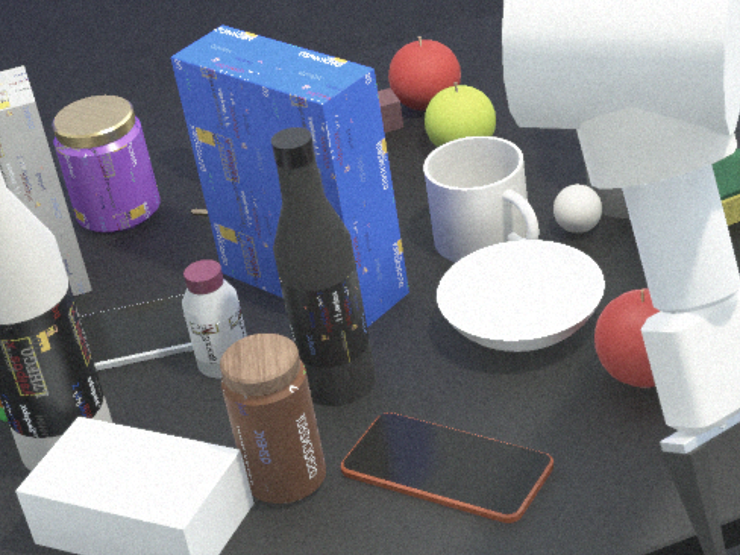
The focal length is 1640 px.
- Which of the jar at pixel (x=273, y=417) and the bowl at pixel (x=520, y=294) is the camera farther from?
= bowl
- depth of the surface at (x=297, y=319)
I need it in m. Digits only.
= 1.26
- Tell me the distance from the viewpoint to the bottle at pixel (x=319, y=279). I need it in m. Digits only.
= 1.23
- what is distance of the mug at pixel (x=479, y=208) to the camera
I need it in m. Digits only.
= 1.40
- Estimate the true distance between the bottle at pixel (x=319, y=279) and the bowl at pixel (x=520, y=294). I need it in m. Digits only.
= 0.22
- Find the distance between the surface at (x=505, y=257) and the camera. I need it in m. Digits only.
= 1.39
